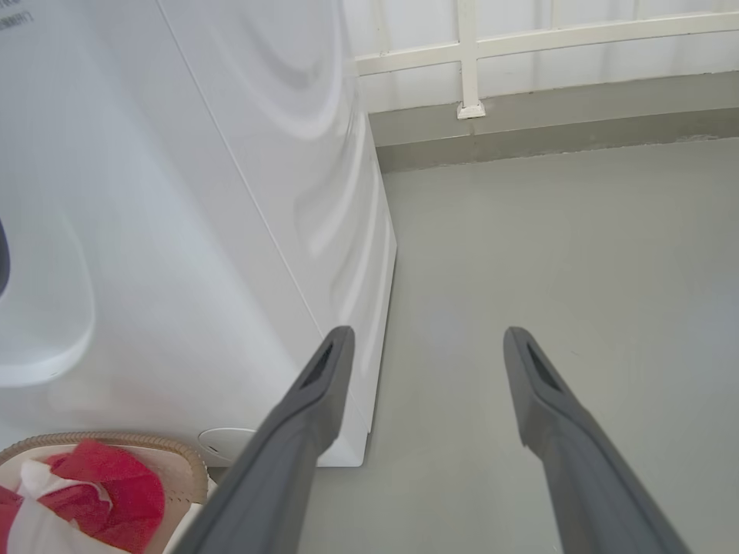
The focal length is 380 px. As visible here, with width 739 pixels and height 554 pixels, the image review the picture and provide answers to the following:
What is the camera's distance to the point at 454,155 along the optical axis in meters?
1.020

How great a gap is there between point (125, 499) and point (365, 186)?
18.75 inches

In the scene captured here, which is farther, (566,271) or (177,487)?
(566,271)

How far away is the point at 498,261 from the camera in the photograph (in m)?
0.707

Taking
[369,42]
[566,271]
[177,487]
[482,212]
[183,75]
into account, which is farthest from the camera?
[369,42]

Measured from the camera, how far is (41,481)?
417mm

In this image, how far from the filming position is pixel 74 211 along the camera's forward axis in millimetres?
226

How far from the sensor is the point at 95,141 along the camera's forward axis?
0.195 meters

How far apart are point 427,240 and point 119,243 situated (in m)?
0.628

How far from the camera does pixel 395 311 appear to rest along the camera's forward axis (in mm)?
664

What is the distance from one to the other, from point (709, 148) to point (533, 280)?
64.5 cm

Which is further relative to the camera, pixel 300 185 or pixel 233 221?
pixel 300 185

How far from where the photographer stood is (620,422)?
0.416 meters

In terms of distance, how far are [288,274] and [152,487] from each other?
30.8 centimetres

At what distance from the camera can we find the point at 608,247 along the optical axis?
2.163ft

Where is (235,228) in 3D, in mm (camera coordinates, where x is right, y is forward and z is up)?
(-81, 245, 29)

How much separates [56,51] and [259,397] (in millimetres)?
266

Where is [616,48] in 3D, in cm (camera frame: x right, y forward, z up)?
(69.8, 102.3, 65.1)

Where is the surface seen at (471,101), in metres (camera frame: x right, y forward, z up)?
(0.279, 1.042, 0.480)

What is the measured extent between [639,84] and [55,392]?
142.2 centimetres

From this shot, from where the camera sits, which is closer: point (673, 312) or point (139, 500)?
point (139, 500)

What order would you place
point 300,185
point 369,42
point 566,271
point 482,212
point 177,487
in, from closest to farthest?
point 300,185 → point 177,487 → point 566,271 → point 482,212 → point 369,42

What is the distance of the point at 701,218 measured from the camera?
651 millimetres
